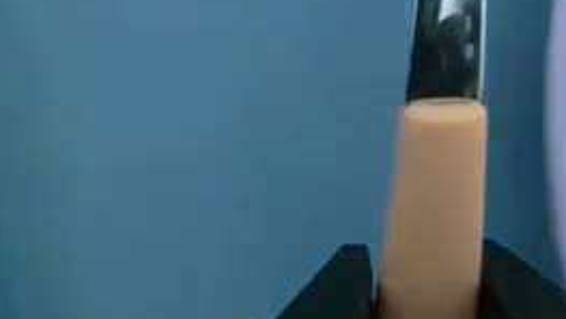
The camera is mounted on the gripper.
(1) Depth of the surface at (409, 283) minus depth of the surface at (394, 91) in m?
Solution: -0.055 m
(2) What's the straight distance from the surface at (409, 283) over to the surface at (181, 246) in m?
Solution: 0.066 m
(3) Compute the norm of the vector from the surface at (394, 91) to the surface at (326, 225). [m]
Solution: 0.031 m
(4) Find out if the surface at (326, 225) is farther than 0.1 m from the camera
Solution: yes
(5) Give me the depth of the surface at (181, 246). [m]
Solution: 0.142 m
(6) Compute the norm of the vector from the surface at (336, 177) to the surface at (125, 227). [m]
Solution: 0.043 m
